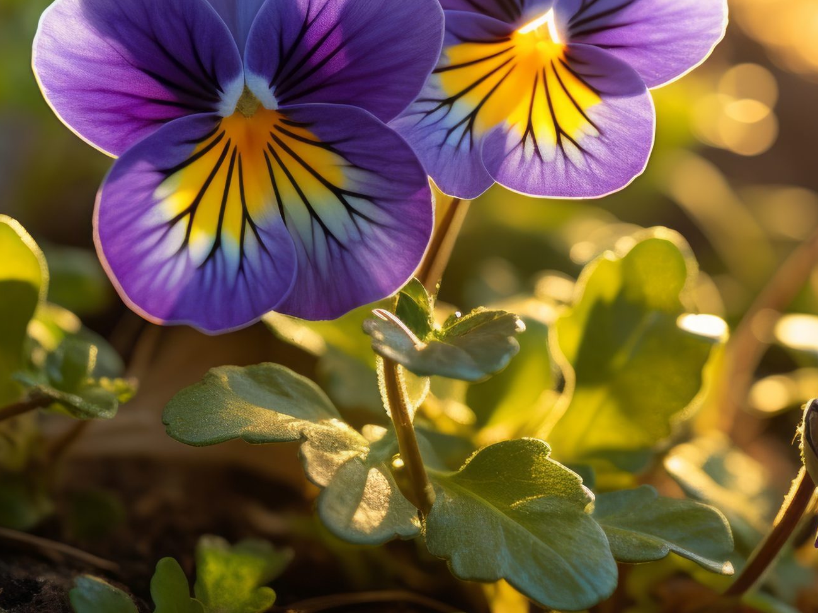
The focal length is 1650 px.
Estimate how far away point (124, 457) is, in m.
0.21
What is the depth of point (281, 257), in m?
0.15
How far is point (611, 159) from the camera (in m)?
0.16
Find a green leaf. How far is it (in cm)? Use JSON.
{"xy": [316, 434], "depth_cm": 16.0}
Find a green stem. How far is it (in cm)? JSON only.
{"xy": [745, 581], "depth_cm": 17.3}
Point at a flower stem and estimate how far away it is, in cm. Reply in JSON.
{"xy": [393, 371], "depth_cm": 15.7}
